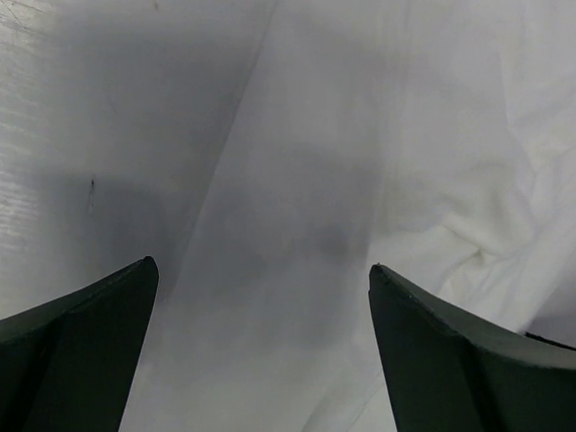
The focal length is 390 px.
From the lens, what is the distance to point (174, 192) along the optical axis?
0.153 m

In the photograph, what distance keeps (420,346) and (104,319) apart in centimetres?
8.2

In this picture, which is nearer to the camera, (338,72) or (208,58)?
(208,58)

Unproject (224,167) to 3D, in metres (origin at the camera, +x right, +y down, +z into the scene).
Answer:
(-0.025, -0.019, 0.157)

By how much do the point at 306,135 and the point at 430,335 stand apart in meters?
0.102

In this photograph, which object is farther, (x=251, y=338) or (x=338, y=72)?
(x=251, y=338)

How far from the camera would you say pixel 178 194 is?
15.4 cm

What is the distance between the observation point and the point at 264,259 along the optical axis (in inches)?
7.08

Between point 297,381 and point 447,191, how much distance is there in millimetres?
132

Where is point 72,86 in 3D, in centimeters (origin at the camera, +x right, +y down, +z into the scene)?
(-7.1, -4.2, 12.7)

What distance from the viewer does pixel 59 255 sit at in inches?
5.63

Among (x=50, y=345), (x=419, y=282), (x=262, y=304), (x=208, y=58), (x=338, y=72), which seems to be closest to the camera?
(x=50, y=345)

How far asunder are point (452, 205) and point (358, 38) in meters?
0.105

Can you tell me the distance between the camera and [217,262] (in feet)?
0.560

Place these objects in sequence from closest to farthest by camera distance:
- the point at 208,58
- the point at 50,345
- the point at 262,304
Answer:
the point at 50,345 → the point at 208,58 → the point at 262,304

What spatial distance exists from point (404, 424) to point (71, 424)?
85 millimetres

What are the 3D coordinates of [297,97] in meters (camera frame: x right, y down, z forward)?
(0.004, -0.048, 0.160)

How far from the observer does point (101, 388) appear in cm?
10.2

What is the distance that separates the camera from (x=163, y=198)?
0.152 metres

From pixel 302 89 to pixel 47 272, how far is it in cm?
12.1

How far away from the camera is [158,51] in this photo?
13.4 centimetres

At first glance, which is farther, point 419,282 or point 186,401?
point 419,282

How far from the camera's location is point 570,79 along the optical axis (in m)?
0.219
